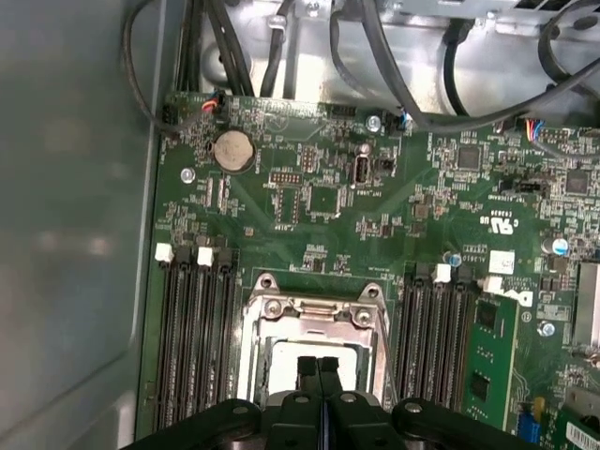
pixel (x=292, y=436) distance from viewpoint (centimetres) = 8.9
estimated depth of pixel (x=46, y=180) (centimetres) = 11.7
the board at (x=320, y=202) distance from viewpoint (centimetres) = 19.5
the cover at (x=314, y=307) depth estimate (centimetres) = 18.9
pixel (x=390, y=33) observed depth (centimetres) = 20.7
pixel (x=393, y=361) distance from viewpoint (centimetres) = 19.3
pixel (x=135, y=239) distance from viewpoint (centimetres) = 18.4
